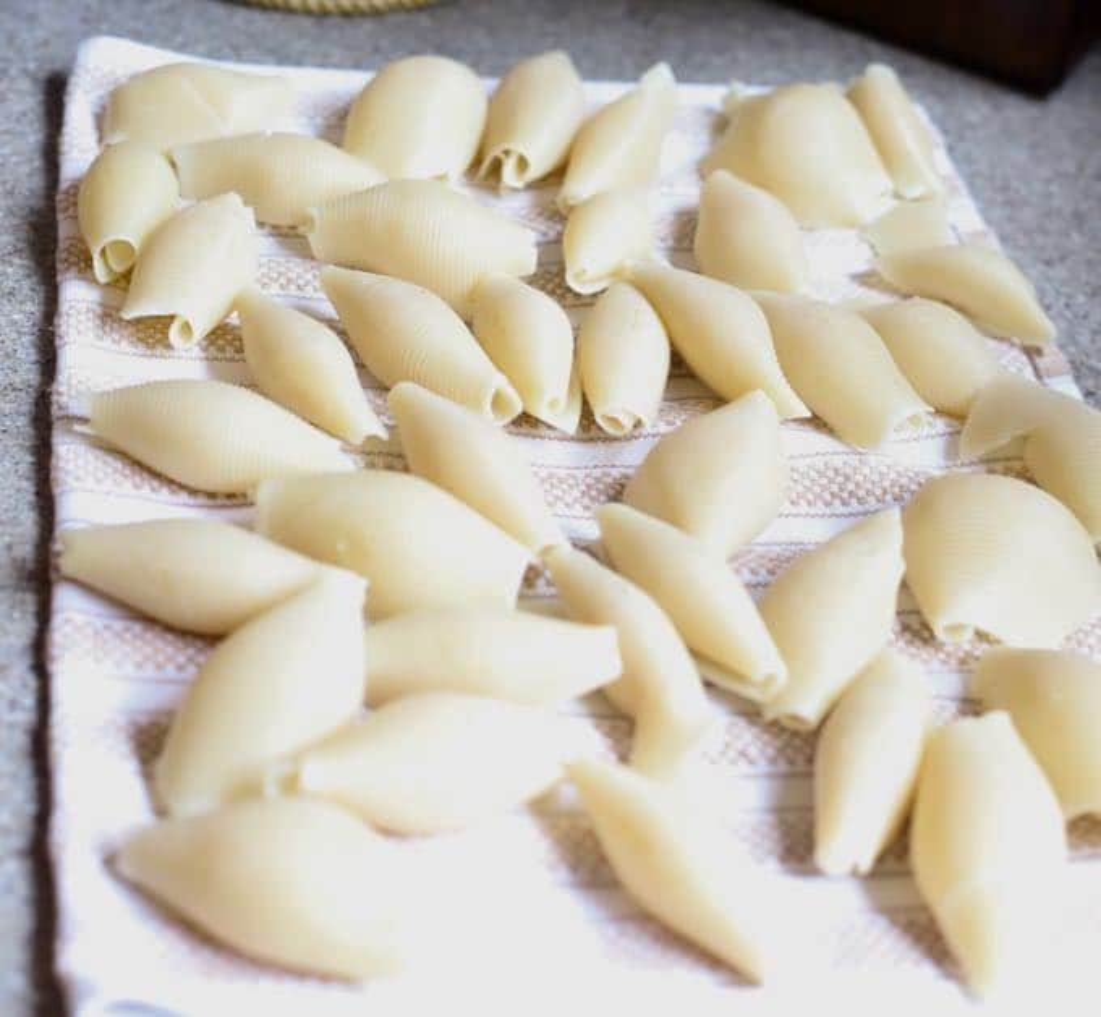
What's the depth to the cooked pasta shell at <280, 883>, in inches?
22.9 inches from the camera.

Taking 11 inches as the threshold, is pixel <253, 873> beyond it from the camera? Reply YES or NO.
YES

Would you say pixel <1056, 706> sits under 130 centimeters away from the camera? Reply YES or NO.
YES

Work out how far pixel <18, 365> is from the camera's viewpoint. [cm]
It's about 75.4 centimeters away.

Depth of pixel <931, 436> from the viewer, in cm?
Maybe 77.1 centimeters.

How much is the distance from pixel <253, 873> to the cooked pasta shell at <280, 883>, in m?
That's roughly 0.006 meters.

